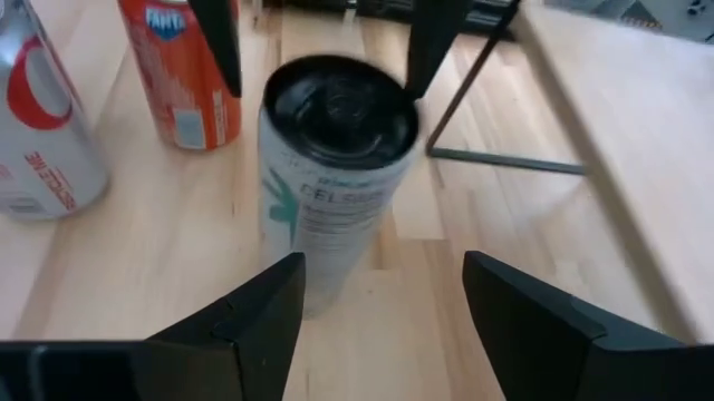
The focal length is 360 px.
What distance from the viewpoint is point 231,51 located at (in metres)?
0.121

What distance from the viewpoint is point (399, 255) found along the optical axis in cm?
27.5

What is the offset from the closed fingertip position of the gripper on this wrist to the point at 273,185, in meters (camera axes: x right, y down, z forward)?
(-0.038, -0.025, 0.013)

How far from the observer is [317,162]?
10.6cm

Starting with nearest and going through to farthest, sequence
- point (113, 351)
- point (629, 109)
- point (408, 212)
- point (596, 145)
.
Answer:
point (113, 351)
point (596, 145)
point (629, 109)
point (408, 212)

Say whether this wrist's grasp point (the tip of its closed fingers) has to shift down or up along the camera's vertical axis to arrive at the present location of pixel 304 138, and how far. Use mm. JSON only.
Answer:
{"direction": "up", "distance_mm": 38}

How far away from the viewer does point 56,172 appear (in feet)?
0.659

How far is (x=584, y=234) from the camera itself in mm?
332

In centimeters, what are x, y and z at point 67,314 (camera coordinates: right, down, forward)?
(-16.3, 6.3, 20.4)

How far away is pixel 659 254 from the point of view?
135 mm

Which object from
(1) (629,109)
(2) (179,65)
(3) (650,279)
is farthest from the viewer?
(2) (179,65)

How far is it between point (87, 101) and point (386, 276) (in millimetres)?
271

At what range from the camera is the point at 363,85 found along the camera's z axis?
125 mm

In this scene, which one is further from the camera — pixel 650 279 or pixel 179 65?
pixel 179 65

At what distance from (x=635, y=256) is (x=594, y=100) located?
8.6 centimetres

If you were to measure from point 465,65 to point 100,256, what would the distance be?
41.4 cm

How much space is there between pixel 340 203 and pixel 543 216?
0.280 meters

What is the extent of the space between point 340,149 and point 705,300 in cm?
14.0

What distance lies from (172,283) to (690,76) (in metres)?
0.350

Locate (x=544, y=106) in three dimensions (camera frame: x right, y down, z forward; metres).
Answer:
(0.227, -0.116, 0.430)

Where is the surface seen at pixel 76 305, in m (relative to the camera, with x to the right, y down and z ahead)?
(-0.161, 0.059, 0.207)

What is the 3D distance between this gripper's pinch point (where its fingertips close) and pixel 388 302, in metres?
0.153

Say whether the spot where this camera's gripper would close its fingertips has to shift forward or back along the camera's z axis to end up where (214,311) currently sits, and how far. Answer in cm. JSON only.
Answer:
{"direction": "back", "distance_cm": 4.1}

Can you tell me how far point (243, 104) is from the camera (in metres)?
0.321

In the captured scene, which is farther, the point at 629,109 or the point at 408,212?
the point at 408,212

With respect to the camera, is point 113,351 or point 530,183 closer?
point 113,351

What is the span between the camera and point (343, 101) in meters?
0.120
